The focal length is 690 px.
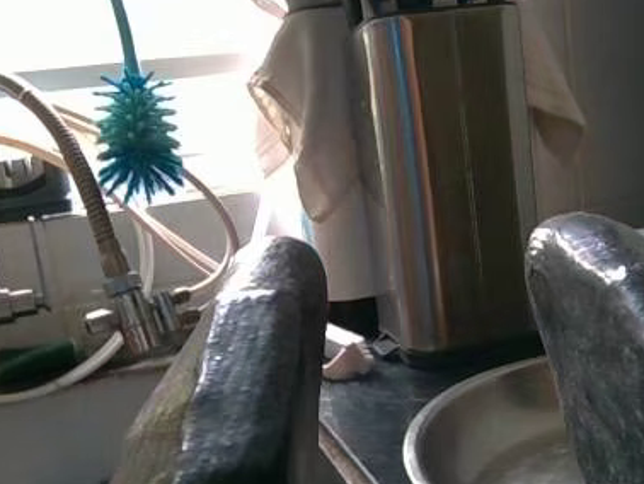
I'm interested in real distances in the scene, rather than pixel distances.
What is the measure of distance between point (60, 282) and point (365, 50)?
33.1cm

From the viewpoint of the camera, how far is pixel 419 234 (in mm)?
452

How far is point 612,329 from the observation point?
68mm

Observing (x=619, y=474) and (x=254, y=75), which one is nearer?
(x=619, y=474)

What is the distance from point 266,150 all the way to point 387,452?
1.187 ft

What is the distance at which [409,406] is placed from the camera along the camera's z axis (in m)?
0.391

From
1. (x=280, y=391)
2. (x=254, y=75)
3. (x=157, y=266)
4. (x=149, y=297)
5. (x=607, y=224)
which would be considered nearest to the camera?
(x=280, y=391)

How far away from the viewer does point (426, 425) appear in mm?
296

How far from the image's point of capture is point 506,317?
458 millimetres

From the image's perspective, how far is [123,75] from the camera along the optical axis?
0.490 m

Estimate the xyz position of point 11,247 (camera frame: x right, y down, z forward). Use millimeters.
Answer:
(-263, 5, 583)

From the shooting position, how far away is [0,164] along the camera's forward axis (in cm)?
60.5

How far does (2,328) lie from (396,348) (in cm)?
34.0

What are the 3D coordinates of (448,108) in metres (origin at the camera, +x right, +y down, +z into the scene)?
(0.082, -0.087, 0.444)

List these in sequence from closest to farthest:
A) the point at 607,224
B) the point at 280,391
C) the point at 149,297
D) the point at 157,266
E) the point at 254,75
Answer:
1. the point at 280,391
2. the point at 607,224
3. the point at 149,297
4. the point at 254,75
5. the point at 157,266

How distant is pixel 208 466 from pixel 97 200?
0.418 metres

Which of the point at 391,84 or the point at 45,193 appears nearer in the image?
the point at 391,84

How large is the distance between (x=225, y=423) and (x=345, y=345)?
40.8 cm

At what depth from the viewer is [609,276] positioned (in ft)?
0.233

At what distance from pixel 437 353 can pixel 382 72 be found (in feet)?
0.622

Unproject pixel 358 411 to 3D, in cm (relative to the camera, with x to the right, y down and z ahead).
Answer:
(2.1, 10.0, 39.9)

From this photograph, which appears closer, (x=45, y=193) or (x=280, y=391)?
(x=280, y=391)

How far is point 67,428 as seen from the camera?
579 millimetres
